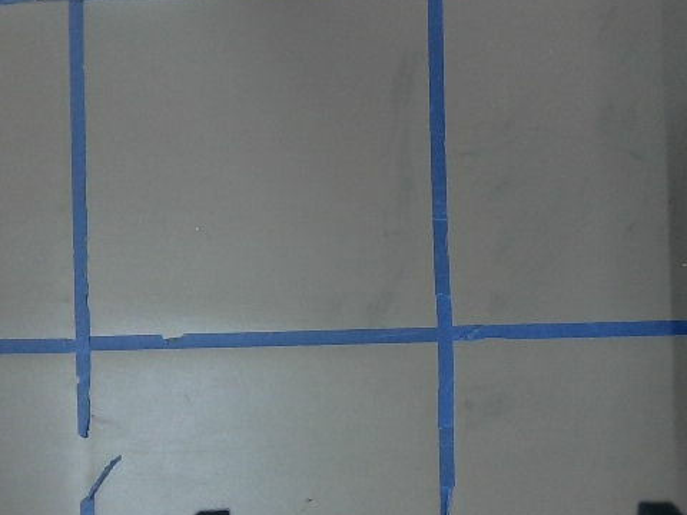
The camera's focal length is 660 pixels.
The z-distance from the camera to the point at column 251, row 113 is 45.8cm.
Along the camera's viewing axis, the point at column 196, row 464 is 45.9cm out.
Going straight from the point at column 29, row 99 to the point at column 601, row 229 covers 40.1cm.
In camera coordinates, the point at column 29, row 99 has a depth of 47.3cm.
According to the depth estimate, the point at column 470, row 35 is 44.4cm from the camera.
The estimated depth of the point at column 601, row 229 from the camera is 43.4cm.
